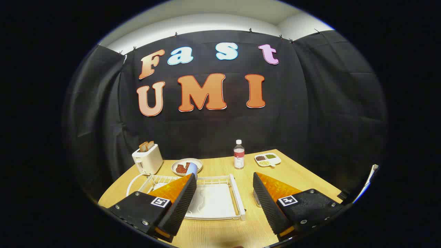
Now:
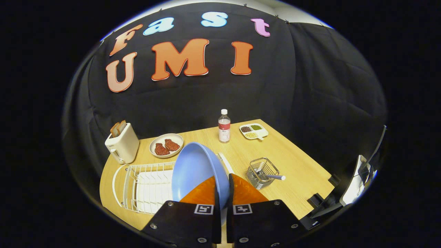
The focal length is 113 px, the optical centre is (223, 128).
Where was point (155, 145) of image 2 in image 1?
[176, 165]
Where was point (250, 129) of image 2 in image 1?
[264, 158]
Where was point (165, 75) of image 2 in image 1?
[190, 107]
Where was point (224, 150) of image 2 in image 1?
[237, 175]
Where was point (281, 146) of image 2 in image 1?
[292, 171]
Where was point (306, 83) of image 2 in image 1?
[317, 108]
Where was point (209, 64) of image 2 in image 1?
[227, 99]
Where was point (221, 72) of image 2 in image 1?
[237, 106]
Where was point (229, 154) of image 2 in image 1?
[241, 178]
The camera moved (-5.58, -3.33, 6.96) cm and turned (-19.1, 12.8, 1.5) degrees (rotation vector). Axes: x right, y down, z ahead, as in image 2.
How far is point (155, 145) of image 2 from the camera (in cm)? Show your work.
In image 1: (176, 165)
Lens distortion: too large to triangulate
Estimated depth ≈ 51.0 cm
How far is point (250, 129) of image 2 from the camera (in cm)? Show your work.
In image 1: (264, 158)
Lens distortion: too large to triangulate
Estimated depth ≈ 65.7 cm
